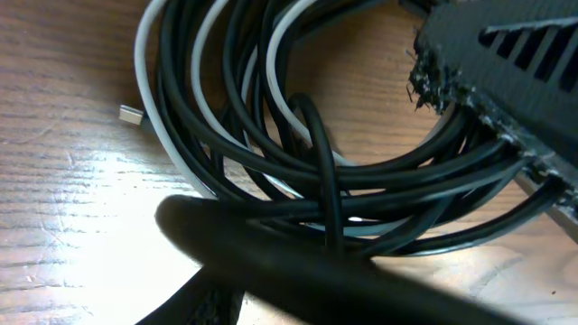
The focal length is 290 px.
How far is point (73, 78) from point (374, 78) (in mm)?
119

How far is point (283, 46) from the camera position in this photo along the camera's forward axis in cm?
10.9

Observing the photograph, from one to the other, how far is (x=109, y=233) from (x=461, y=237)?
0.416ft

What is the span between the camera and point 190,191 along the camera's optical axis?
0.407ft

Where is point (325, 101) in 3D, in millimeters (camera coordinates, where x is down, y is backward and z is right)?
(-28, -132, 15)

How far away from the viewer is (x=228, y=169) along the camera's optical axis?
0.424 ft

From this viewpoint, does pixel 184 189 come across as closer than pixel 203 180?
No

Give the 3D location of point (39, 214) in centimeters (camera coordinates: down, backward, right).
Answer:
(1.9, -10.8, -9.4)

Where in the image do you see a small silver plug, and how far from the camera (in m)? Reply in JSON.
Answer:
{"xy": [133, 114], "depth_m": 0.108}

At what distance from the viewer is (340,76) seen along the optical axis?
5.11 inches

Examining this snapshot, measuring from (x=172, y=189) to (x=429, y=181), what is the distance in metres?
0.097

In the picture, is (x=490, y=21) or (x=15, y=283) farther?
(x=15, y=283)

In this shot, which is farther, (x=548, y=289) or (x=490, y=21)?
(x=548, y=289)

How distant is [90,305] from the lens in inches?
4.97

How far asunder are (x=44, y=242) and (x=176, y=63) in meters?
0.087

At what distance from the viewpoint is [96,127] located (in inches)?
4.15

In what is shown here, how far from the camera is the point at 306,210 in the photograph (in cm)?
8.0

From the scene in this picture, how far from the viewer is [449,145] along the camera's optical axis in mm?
78
